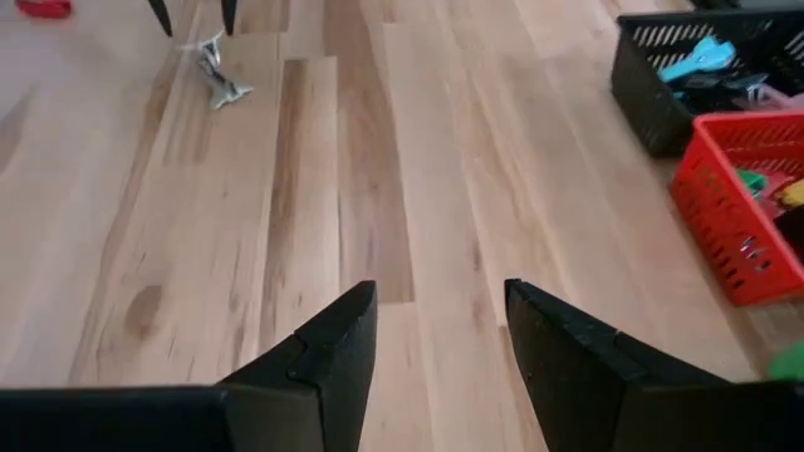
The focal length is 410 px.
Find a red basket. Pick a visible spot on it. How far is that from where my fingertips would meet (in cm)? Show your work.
Where the fingertips would meet: pixel (448, 296), depth: about 10.9 cm
Red basket: pixel (741, 139), depth: about 25.4 cm
Ahead = object depth - fingertip depth = 25.4 - 10.9 = 14.5 cm
Right of the fingertips: about 19.8 cm
Down from the fingertips: about -7.3 cm
Straight-line distance = sqrt(ahead^2 + right^2 + down^2) = sqrt(14.5^2 + 19.8^2 + (-7.3)^2) = 25.6 cm
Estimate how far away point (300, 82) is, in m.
0.335
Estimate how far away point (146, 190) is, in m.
0.273
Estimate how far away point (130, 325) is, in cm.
22.5
